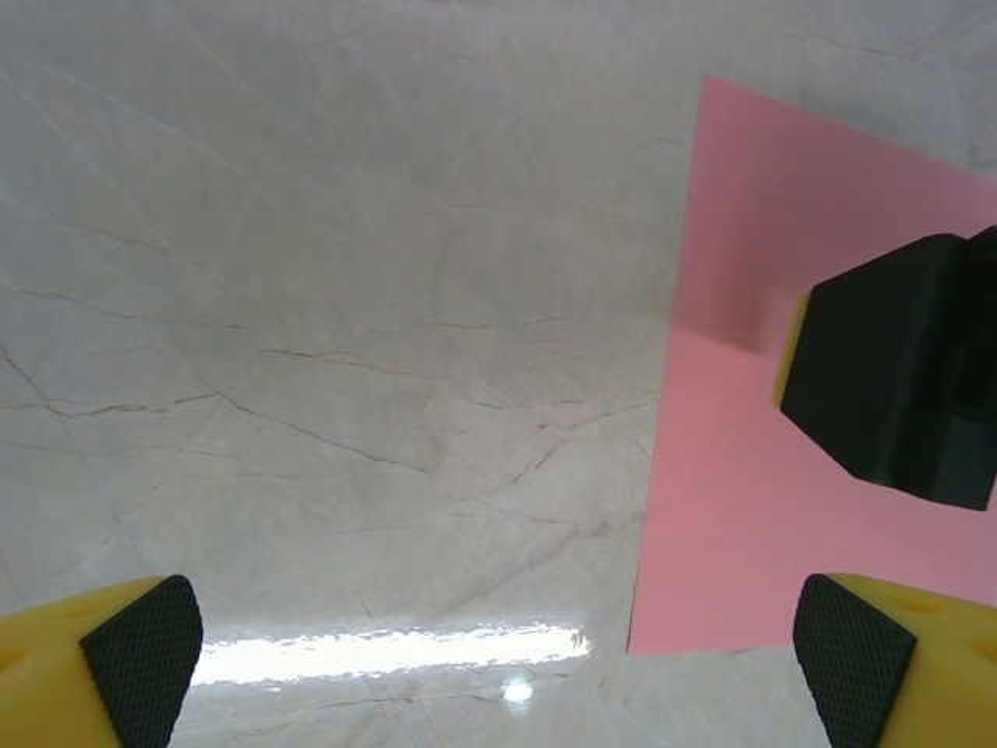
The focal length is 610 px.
(1) Work out how far left or right the paper at pixel (748, 515) is from the claw. Report lengths in cm. A rough figure will do. Don't use digits.
Solution: nine centimetres right
(2) How deep is the paper at pixel (748, 515) relative to the fingertips, in the gripper's pointing direction? Report lengths in cm. A rough figure will do. Don't use digits.
Solution: eleven centimetres
